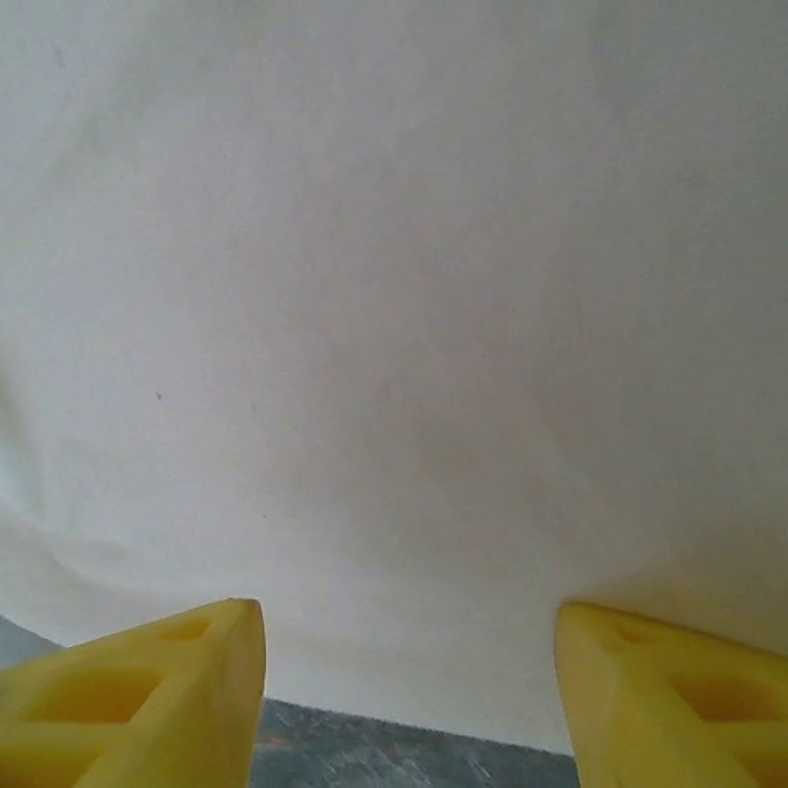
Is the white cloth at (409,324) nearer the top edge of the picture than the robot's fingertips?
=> Yes.
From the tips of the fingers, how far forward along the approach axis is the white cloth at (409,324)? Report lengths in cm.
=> Something like 0.7cm.
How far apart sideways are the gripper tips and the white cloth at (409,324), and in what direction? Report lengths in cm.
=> 0.1cm to the left, roughly.
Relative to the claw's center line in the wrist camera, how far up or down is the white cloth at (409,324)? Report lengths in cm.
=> You need 4.5cm up.
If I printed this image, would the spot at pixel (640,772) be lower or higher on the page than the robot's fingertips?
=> In the image, the spot at pixel (640,772) appears lower than the robot's fingertips.
